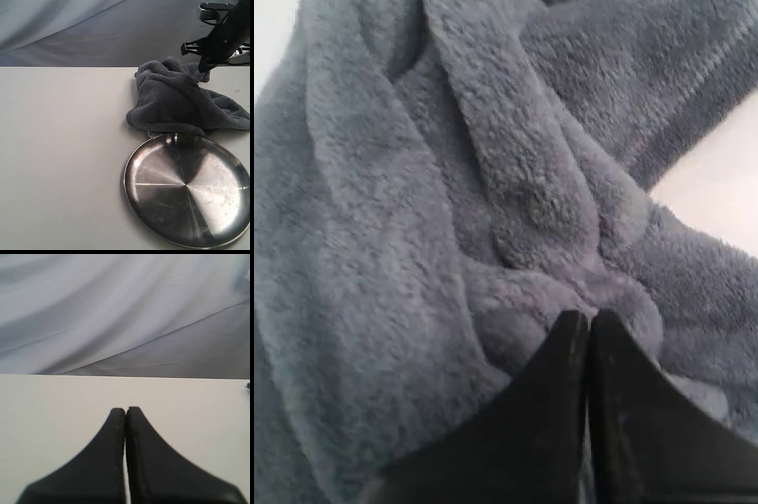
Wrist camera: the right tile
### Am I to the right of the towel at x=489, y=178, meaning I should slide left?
Yes.

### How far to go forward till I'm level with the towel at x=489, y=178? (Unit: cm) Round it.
Around 7 centimetres to go.

